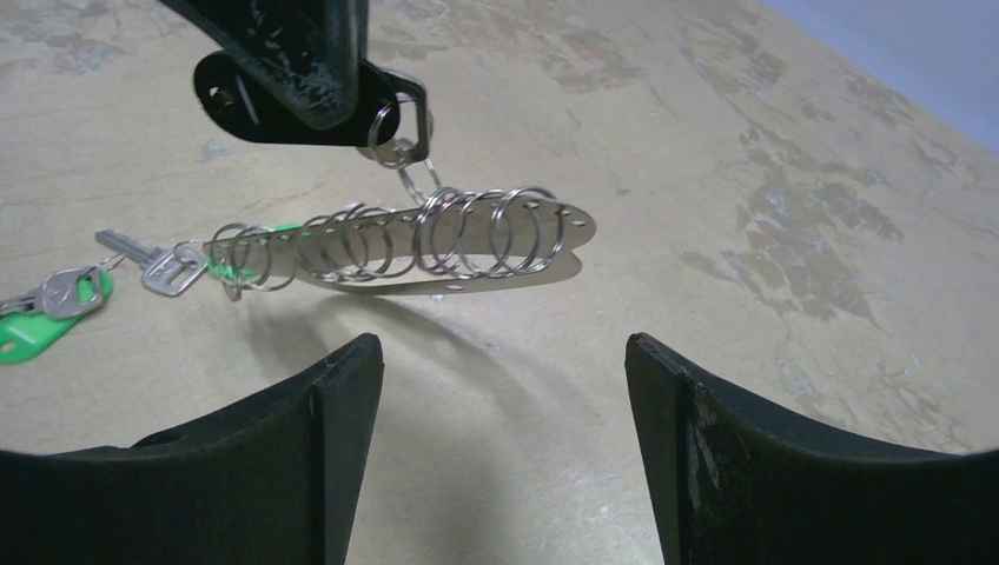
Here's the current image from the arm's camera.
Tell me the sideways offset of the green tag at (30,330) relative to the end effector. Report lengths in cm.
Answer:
left: 19.0 cm
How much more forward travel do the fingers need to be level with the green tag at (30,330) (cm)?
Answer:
~3.3 cm
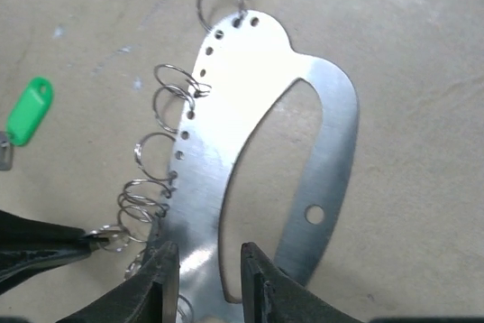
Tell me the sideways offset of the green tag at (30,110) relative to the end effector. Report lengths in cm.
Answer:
left: 11.2 cm
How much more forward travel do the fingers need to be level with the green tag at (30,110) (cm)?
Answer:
~11.7 cm
